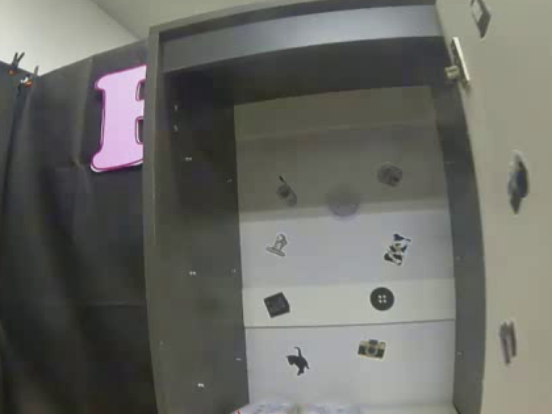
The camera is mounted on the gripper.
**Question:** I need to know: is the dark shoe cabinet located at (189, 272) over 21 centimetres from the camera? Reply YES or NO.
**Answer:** YES

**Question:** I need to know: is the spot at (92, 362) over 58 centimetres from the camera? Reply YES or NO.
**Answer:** YES

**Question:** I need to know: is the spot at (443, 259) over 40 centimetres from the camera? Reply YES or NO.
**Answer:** YES

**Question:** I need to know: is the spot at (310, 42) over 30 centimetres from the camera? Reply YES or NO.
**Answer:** YES

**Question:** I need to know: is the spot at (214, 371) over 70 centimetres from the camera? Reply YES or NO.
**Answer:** NO

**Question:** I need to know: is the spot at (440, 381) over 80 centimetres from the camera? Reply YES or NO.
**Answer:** NO

